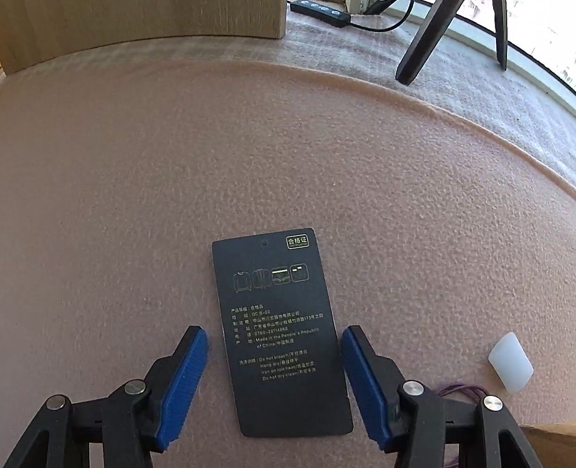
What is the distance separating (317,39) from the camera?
0.709 ft

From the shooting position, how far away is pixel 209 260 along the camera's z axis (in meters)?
0.134

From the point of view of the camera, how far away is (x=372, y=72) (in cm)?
19.6

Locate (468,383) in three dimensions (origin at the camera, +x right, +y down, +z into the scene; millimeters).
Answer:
(93, 72, 109)

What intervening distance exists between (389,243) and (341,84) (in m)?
0.123

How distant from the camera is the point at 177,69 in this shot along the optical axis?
19.8 centimetres

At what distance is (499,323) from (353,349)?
0.095 m

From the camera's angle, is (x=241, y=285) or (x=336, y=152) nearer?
(x=241, y=285)

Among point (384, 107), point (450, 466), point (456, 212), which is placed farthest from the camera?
point (384, 107)

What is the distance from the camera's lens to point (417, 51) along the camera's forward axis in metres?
0.174

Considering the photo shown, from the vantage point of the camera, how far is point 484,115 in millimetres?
187

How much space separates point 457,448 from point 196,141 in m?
0.228

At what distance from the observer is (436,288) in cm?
12.8

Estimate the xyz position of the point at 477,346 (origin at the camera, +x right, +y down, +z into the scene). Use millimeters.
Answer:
(99, 55, 116)

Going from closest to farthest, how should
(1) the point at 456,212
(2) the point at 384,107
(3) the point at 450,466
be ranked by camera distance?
(3) the point at 450,466 < (1) the point at 456,212 < (2) the point at 384,107

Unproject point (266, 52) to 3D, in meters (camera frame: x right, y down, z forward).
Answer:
(-0.015, -0.154, 0.206)

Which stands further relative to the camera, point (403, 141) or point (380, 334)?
point (403, 141)

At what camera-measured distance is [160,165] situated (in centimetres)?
15.7

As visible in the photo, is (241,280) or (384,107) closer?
(241,280)

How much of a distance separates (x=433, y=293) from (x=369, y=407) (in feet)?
0.245

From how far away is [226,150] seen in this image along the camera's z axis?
0.160 m

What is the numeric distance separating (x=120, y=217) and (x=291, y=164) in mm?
102
